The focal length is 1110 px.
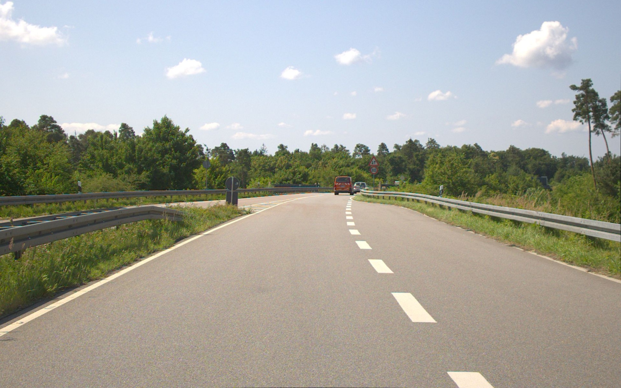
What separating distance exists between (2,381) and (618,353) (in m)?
5.22

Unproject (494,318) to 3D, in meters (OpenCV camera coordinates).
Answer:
(2.03, 1.40, 12.14)

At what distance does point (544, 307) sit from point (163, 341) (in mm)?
5209

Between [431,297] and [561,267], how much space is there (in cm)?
583

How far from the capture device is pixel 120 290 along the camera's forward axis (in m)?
14.5

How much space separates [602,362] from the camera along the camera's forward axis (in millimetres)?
9284

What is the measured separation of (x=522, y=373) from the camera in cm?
876

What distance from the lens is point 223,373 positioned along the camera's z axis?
28.5 ft

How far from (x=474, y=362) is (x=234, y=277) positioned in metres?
7.69

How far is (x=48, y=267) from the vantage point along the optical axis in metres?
14.8

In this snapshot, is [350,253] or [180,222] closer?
[350,253]

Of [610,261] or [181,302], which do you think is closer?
[181,302]

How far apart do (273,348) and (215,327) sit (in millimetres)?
1519

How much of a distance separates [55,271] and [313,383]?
7.09 meters

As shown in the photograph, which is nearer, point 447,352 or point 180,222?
point 447,352

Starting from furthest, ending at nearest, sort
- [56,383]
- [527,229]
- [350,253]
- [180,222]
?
1. [180,222]
2. [527,229]
3. [350,253]
4. [56,383]

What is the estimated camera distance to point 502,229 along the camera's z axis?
29.8 metres

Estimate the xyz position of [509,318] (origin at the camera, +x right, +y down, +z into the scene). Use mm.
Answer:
(2214, 1401, 12173)

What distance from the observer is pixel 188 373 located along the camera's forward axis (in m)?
8.56

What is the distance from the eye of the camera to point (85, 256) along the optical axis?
15.9m

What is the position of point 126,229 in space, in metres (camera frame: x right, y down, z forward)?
(-3.77, 0.81, 23.03)

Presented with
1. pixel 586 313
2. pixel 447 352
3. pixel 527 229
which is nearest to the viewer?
pixel 447 352

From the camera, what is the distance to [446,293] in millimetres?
14707
